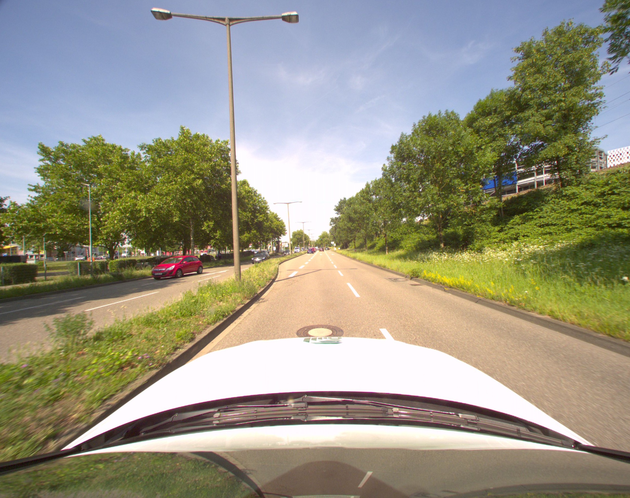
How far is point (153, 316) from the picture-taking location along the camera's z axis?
4.46 m

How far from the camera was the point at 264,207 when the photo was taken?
40.2m

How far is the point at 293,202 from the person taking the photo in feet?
141

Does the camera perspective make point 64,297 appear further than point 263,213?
No

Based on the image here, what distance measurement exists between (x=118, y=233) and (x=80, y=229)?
332 centimetres

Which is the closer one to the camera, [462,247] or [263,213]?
[462,247]

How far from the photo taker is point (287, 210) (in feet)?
142

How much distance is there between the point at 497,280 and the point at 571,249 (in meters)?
6.36

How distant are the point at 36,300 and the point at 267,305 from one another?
1076cm

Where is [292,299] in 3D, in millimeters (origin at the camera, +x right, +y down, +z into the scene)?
(-835, 1578, 7263)

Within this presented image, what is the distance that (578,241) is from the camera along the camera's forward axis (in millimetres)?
10194

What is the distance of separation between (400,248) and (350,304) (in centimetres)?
2659

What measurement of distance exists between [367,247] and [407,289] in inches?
1900

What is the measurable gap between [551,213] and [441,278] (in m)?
11.9

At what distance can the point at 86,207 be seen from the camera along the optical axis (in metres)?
28.3

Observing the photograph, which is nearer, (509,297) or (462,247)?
(509,297)

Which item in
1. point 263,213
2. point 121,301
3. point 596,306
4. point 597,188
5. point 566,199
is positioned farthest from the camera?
point 263,213

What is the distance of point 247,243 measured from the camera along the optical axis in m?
67.6

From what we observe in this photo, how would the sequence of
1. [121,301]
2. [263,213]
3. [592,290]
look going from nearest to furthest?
1. [592,290]
2. [121,301]
3. [263,213]

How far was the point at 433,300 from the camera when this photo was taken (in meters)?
6.73

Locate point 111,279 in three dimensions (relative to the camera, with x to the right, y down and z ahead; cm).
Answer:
(-1301, 198, 1478)

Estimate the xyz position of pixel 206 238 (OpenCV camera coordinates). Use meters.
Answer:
(-20.05, -1.57, 41.83)

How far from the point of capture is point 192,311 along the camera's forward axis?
4875 mm
